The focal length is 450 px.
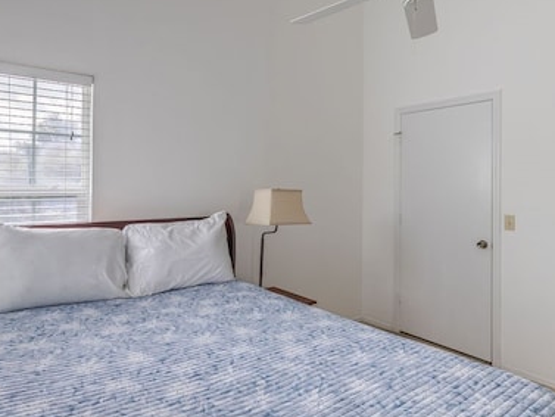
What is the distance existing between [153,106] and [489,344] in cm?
297

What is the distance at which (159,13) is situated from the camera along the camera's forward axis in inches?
120

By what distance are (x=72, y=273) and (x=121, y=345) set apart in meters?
0.73

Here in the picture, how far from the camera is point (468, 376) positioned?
1.52 metres

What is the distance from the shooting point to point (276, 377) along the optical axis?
1498 millimetres

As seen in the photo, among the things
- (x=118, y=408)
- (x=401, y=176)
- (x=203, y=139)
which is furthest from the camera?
(x=401, y=176)

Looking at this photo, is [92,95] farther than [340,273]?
No

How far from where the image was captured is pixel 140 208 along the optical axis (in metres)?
3.00

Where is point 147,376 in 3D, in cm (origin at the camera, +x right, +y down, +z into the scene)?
(-42, 54, 149)

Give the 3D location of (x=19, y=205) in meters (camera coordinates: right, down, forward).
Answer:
(-1.49, -0.02, 2.59)

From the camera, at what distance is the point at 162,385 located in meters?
1.43

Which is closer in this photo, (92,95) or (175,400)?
(175,400)

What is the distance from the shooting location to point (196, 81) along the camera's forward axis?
3.23m

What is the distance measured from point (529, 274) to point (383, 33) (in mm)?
2337

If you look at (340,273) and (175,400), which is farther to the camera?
(340,273)

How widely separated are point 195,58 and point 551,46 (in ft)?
7.95

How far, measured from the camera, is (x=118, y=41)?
2.86 m

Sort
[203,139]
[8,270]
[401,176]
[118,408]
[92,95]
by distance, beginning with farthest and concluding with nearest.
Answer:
[401,176]
[203,139]
[92,95]
[8,270]
[118,408]

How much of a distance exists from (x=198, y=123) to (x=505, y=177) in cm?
224

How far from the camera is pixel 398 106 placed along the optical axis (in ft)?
12.9

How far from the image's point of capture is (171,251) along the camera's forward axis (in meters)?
2.69

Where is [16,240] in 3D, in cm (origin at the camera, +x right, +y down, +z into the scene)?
(-130, 16, 225)

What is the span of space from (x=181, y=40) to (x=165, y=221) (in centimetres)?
129
